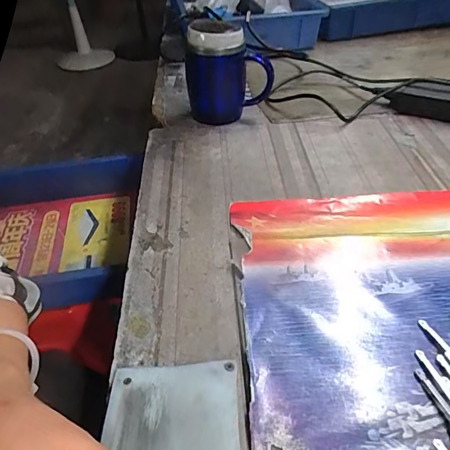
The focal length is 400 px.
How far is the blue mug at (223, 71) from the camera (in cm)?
58.5
